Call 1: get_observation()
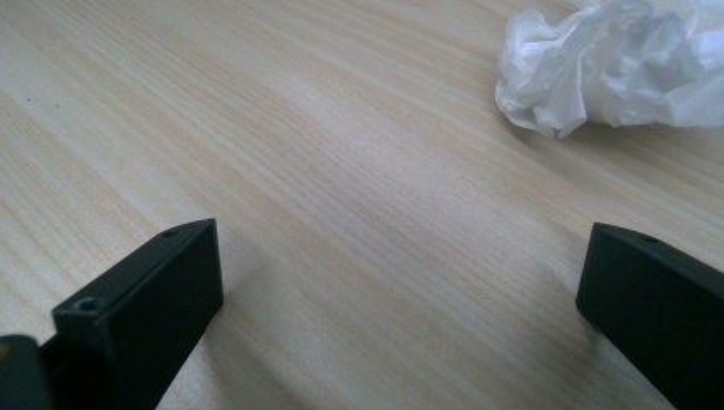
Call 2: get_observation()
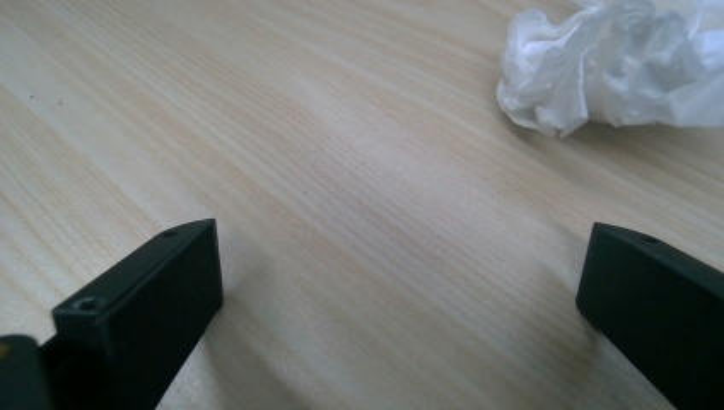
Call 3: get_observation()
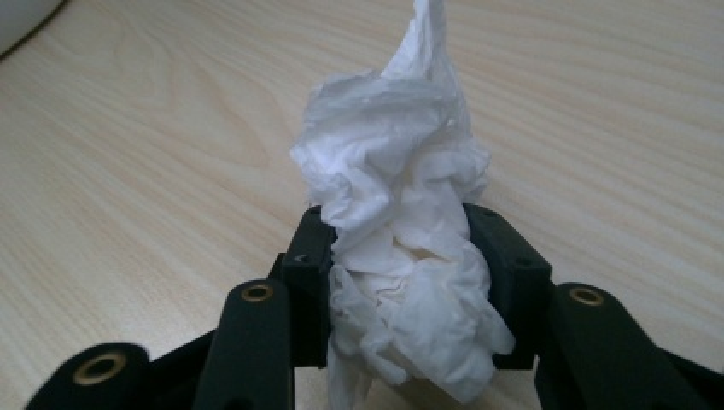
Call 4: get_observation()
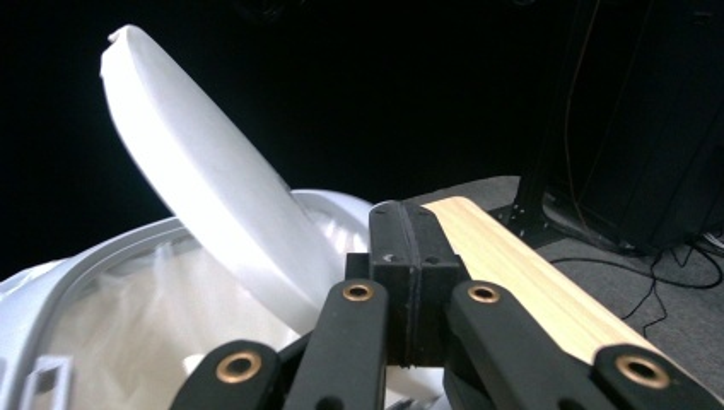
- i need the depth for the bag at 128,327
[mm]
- roughly 214 mm
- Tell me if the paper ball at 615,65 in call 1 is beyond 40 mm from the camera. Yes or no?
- yes
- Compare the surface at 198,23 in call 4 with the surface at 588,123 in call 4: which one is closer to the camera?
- the surface at 198,23 in call 4
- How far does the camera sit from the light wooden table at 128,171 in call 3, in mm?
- roughly 148 mm
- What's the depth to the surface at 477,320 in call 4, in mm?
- roughly 63 mm
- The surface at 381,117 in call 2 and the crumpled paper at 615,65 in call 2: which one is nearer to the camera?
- the crumpled paper at 615,65 in call 2
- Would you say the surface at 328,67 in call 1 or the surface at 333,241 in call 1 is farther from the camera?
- the surface at 328,67 in call 1
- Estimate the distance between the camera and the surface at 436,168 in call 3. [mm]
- roughly 88 mm
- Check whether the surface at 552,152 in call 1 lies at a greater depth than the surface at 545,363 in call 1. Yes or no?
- yes
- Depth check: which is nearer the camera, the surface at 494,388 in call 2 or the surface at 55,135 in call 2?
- the surface at 494,388 in call 2
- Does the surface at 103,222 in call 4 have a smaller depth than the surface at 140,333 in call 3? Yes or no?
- no
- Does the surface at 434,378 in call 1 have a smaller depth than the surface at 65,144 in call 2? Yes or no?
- yes
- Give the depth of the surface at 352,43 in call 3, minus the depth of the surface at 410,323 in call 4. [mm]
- 90 mm
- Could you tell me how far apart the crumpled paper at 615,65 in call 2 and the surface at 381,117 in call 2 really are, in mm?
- roughly 66 mm
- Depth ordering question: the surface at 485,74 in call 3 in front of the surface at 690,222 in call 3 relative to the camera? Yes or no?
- no
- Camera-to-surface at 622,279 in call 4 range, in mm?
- roughly 1396 mm
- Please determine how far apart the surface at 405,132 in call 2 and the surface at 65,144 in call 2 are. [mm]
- roughly 110 mm
